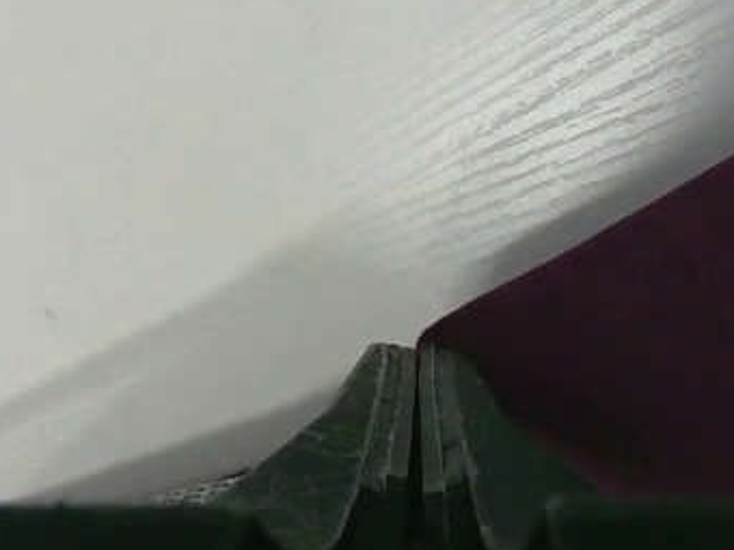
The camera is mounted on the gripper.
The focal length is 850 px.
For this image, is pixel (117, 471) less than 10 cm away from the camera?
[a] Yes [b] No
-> b
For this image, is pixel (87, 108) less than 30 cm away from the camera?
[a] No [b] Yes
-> b
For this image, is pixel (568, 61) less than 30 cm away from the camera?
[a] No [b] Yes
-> b
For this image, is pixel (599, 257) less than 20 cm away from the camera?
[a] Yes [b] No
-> a
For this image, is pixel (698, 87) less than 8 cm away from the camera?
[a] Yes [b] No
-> b
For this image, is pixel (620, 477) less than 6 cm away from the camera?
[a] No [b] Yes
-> a
